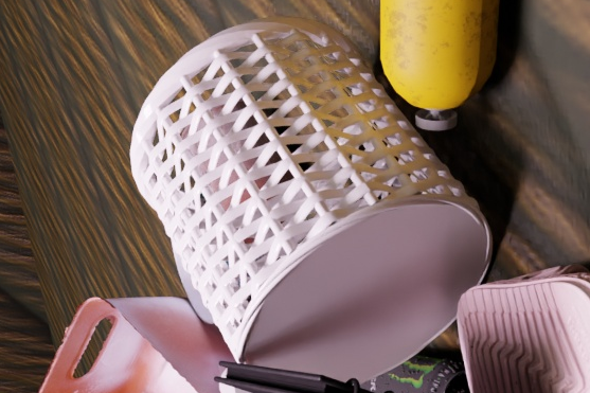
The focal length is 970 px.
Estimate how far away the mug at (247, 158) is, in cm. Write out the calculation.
Edge pixels: (211, 86), (211, 247)
Physical size ≈ 15.2 cm
Size in pixels = 247 - 86 = 161 px
Depth = focal length × physical size / size in pixels = 970 × 15.2 / 161 = 91.6 cm
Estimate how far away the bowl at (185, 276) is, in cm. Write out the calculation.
Edge pixels: (245, 195), (211, 324)
Physical size ≈ 14.3 cm
Size in pixels = √((245 - 211)² + (324 - 195)²) = 133 px
Depth = focal length × physical size / size in pixels = 970 × 14.3 / 133 = 104.3 cm
